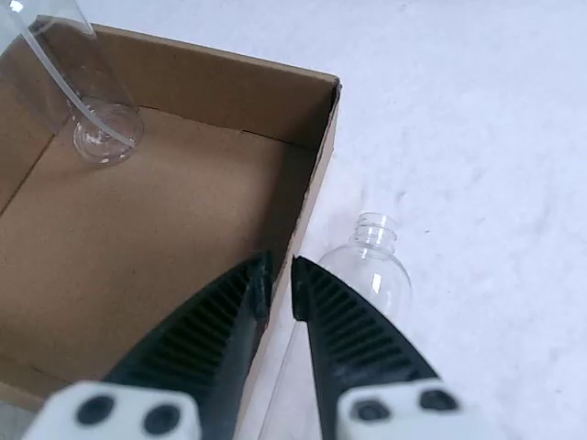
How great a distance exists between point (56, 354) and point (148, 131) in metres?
0.129

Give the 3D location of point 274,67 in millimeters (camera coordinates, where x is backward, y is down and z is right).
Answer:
(-192, -71, -13)

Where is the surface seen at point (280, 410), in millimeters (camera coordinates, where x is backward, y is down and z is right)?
(-183, 84, -10)

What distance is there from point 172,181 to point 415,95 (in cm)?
16.4

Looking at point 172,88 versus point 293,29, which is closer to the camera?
point 172,88

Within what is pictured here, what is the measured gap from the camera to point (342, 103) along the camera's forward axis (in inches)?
10.64

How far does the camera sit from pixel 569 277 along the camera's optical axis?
0.692 ft

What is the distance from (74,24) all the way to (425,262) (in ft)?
0.654

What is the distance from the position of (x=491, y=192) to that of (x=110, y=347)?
21.2 cm

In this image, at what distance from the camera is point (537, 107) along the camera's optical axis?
10.54 inches

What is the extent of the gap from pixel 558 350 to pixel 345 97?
186 mm

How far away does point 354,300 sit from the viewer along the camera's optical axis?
114 millimetres

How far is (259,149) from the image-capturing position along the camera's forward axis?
0.241 metres

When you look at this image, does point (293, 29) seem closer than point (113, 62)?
No

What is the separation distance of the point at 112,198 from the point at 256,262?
127mm

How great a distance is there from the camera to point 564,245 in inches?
8.65

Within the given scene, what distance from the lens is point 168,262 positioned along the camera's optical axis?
0.203 meters

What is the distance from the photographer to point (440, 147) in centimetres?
25.2

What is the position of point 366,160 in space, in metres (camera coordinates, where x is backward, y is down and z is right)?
(-0.246, -0.035, 0.038)

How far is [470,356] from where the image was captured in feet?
0.629
